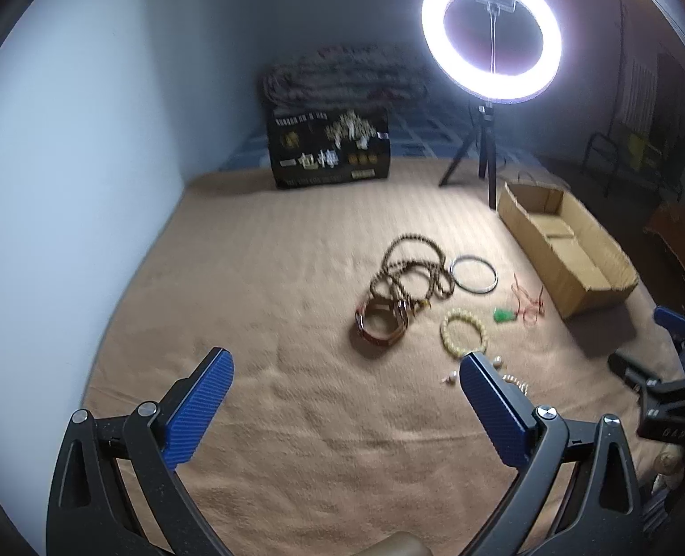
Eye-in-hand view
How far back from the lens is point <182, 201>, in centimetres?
About 52.8 centimetres
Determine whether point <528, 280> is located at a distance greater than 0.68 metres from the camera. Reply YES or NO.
NO
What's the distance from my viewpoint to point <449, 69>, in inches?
About 13.2 inches
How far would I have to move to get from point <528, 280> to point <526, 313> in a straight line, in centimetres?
About 6.4 centimetres
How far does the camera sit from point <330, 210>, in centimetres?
About 46.4 centimetres
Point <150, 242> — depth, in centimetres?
About 43.4 centimetres
